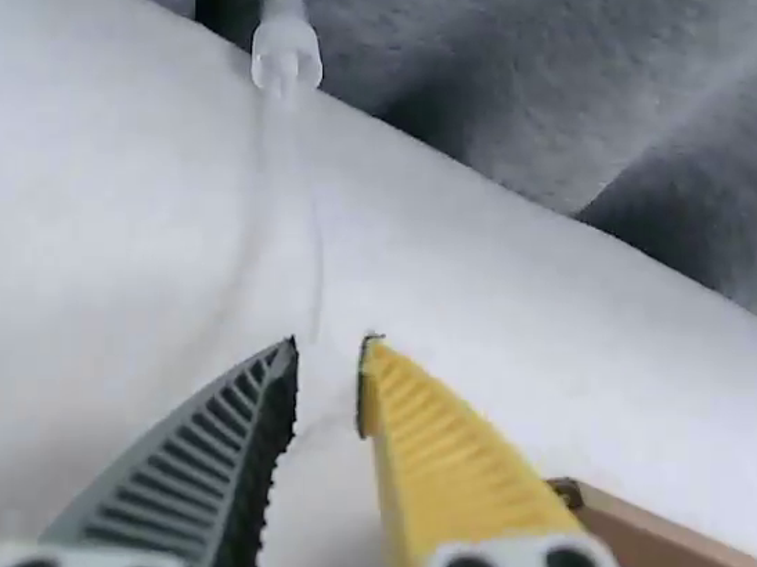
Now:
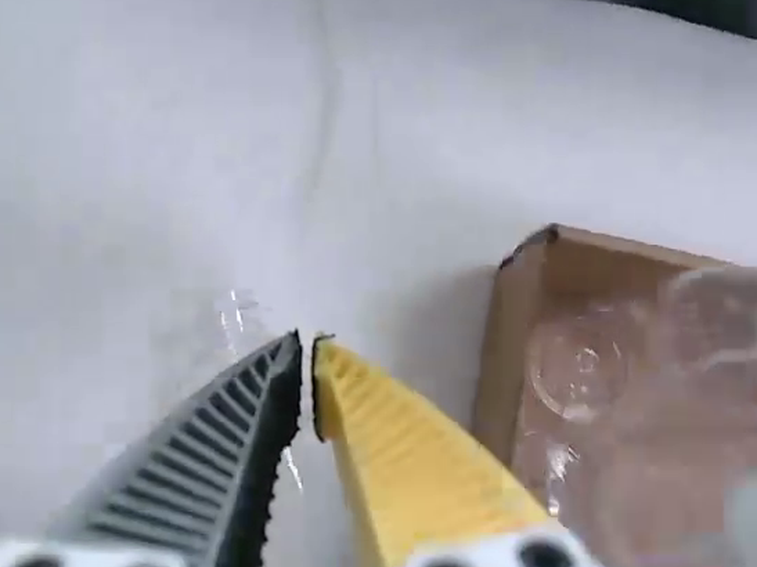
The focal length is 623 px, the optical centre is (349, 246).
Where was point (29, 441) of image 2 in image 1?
out of view
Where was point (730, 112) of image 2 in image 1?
[682, 361]
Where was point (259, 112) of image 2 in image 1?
[158, 242]
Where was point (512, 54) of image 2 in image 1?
[468, 247]
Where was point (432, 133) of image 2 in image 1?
[372, 315]
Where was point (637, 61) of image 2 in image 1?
[592, 285]
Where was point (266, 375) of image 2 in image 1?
on the gripper
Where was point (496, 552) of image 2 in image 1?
on the gripper
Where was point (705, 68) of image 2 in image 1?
[656, 308]
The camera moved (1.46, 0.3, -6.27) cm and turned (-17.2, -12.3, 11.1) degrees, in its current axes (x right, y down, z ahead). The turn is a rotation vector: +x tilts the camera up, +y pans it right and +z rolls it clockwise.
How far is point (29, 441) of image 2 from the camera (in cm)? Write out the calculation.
In image 1: out of view, so can't triangulate
Depth by eye ≈ 21.6 cm
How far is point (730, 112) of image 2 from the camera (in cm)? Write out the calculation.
In image 1: (682, 361)
Lens distortion: small
Without the rotation = (682, 361) rotated by (17.2, 12.3, -11.1) degrees = (882, 84)
Shift in x = 882 − 730 = 152 px
Pixels from centre = 882 − 349 = 533 px
Depth = (focal length × move right − pixels from centre × move ahead) ÷ shift = (623 × 1.46 − 533 × (-6.27)) ÷ 152 = (909.58 − (-3341.91)) ÷ 152 = 4251.49 ÷ 152 = 28.0 cm
